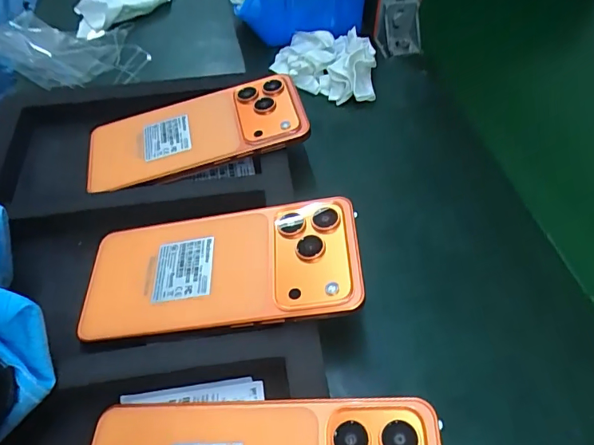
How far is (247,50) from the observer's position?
47.2 cm

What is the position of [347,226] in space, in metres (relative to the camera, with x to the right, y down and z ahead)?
(0.029, 0.003, 0.261)

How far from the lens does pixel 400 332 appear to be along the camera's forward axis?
275mm

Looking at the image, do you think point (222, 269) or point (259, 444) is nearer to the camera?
point (259, 444)

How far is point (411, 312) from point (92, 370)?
184mm

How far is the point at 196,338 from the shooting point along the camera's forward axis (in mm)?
244

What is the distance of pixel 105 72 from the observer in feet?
1.45

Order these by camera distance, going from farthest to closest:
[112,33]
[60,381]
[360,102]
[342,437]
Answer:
[112,33]
[360,102]
[60,381]
[342,437]

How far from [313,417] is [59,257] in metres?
0.20

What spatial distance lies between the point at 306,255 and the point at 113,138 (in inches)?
7.97

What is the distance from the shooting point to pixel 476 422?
0.24 m

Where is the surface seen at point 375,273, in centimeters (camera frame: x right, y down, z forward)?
(5.1, 3.4, 29.9)

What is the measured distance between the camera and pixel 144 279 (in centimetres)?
27.3

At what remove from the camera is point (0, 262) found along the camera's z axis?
0.804 ft

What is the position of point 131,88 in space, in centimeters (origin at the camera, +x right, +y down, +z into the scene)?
(-13.8, -11.2, 38.1)

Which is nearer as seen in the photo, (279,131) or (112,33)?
(279,131)

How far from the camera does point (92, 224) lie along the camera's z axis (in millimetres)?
301

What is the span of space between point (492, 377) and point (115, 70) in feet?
1.33

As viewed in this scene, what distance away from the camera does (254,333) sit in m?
0.25

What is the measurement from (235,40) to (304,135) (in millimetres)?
192

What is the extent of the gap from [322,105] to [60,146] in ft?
0.73

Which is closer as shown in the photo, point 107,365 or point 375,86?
point 107,365

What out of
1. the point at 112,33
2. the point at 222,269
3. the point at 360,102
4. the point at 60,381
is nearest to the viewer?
the point at 60,381
